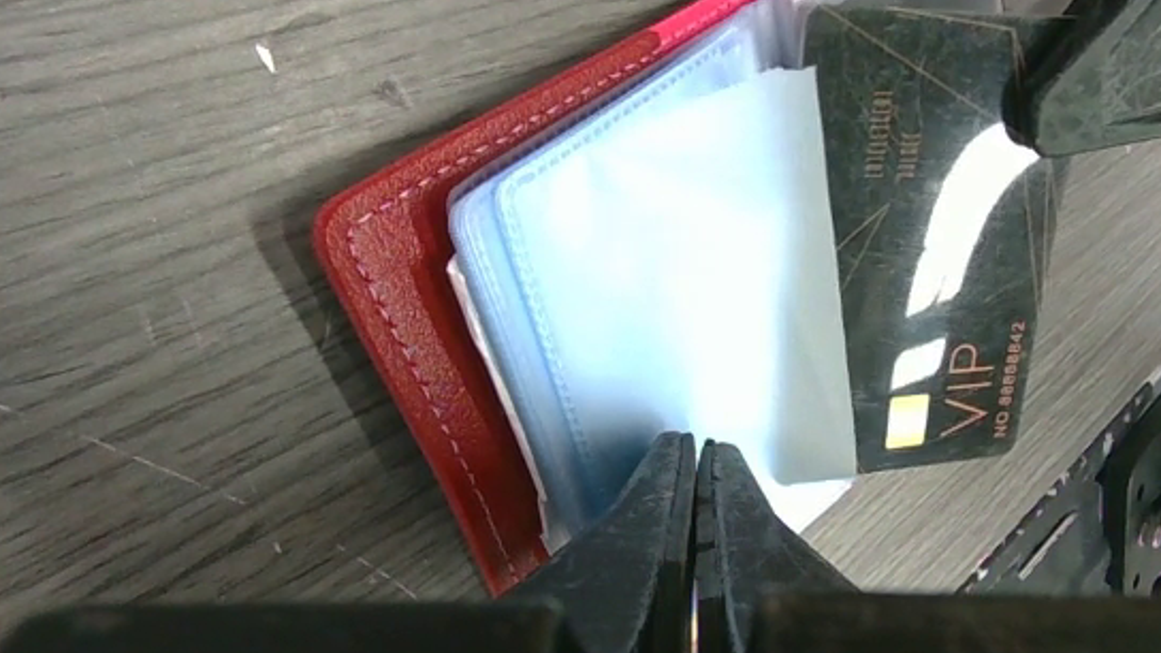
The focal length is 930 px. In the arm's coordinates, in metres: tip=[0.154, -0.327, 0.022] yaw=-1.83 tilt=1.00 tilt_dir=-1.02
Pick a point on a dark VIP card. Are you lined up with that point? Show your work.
Dark VIP card: pixel (942, 188)
Spot straight below the gripper: (649, 446)
Offset right in the picture: about 0.042 m
Offset up in the picture: about 0.043 m
Picture right, in the arm's axes = (cos(yaw), sin(yaw)) = (cos(-1.83), sin(-1.83)) = (-0.256, -0.967)
Picture up, in the arm's axes = (-sin(yaw), cos(yaw)) = (0.967, -0.256)
Move = offset right * picture right + offset up * picture up = 0.042 * (-0.256, -0.967) + 0.043 * (0.967, -0.256) = (0.031, -0.052) m
Target = tip + move = (0.154, -0.327) + (0.031, -0.052) = (0.185, -0.379) m
Distance to move = sqrt(0.031^2 + (-0.052)^2) = 0.061 m
Lined up (within 0.02 m)? 0.061 >= 0.02, so no
